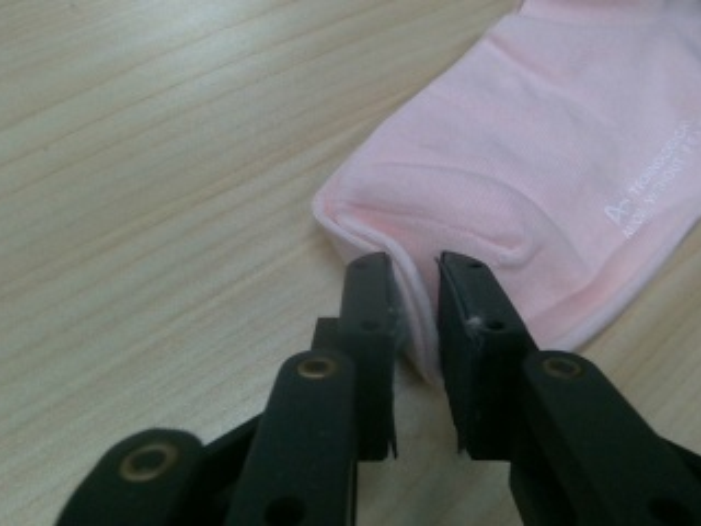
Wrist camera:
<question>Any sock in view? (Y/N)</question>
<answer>Y</answer>
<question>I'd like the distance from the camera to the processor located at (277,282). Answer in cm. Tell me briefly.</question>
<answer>I'd need a view that shows the processor, and this one doesn't.</answer>
